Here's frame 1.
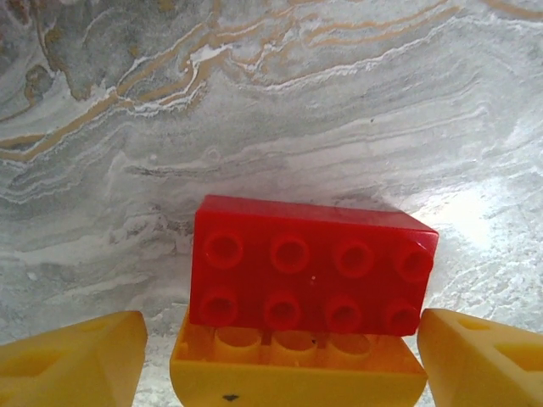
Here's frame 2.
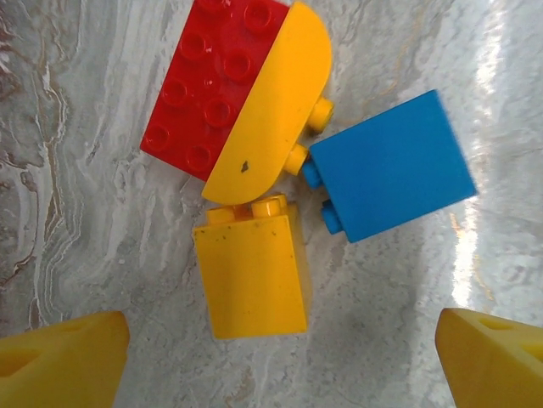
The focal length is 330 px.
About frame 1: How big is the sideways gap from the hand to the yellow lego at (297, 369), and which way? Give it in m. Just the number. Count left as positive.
-0.004
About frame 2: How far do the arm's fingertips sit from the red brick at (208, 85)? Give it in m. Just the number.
0.080
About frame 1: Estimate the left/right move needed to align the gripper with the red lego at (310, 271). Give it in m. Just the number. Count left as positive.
-0.008
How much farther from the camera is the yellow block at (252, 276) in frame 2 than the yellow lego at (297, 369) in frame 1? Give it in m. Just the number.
0.026
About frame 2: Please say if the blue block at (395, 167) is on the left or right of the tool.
right
